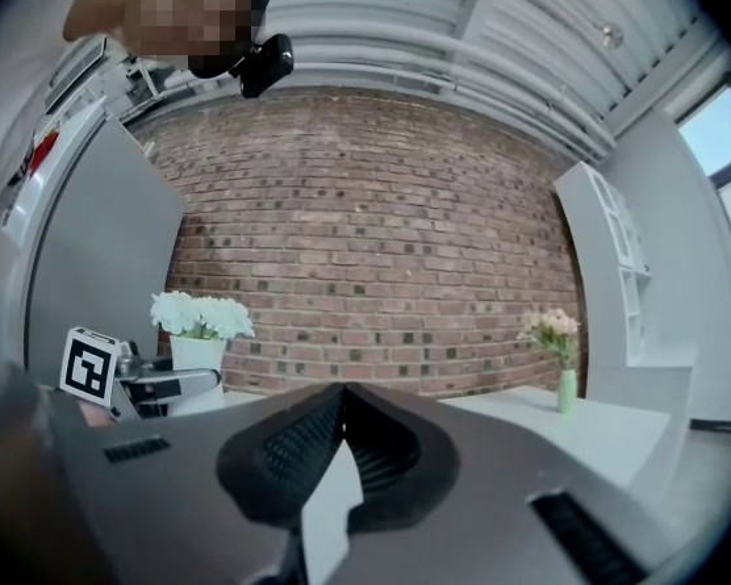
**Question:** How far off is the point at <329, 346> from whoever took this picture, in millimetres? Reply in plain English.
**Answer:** From the lens, the point at <329, 346> is about 680 mm away.

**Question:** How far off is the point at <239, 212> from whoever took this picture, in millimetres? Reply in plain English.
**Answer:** From the lens, the point at <239, 212> is about 709 mm away.

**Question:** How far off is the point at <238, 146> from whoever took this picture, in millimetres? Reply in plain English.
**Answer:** From the lens, the point at <238, 146> is about 759 mm away.

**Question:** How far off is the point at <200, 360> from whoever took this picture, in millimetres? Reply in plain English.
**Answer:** From the lens, the point at <200, 360> is about 188 mm away.

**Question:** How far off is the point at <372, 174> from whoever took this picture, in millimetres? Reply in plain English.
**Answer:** From the lens, the point at <372, 174> is about 822 mm away.

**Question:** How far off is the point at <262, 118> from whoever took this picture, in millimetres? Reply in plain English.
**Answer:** From the lens, the point at <262, 118> is about 809 mm away.

